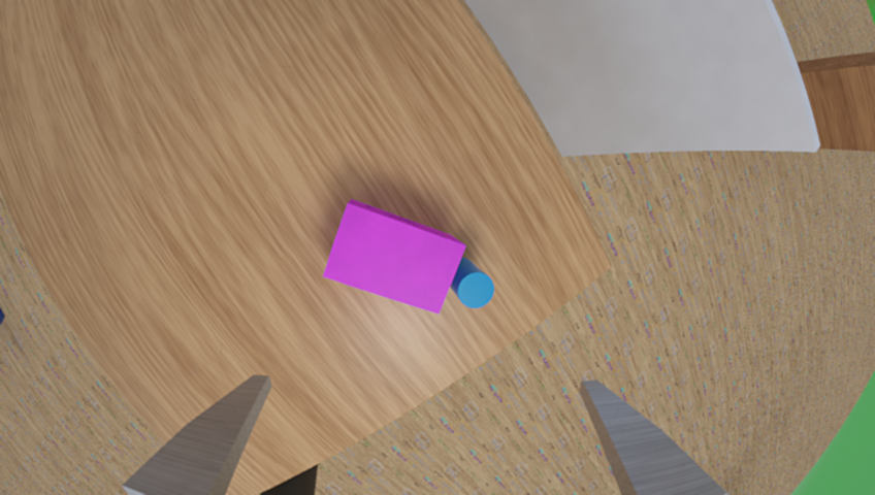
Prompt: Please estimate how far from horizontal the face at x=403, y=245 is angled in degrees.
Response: Around 0°.

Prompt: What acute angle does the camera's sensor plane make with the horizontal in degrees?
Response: Around 15°.

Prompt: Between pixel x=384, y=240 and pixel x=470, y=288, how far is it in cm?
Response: Around 8.2 cm.

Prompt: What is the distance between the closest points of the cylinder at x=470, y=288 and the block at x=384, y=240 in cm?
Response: Around 0.5 cm.

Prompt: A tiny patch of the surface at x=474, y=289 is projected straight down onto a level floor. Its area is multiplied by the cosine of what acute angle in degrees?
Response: Around 0°.

